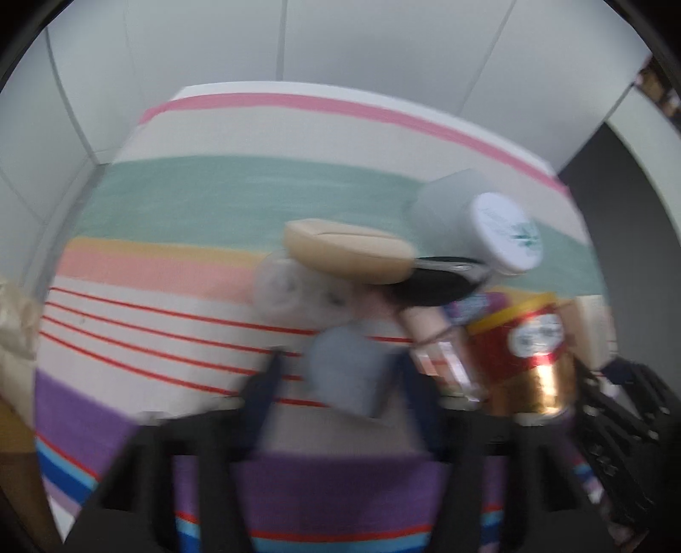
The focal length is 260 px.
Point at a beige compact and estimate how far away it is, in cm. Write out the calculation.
Pixel: (360, 254)
Opposite edges: (344, 278), (353, 225)
Apparent size = √((353 − 344)² + (278 − 225)²) = 54 px
Physical size ≈ 2.1 cm
Depth = focal length × physical size ÷ apparent size = 260 × 2.1 ÷ 54 = 10.1 cm
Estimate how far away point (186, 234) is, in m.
0.132
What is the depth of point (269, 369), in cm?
9.5
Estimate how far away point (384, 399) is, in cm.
10.4
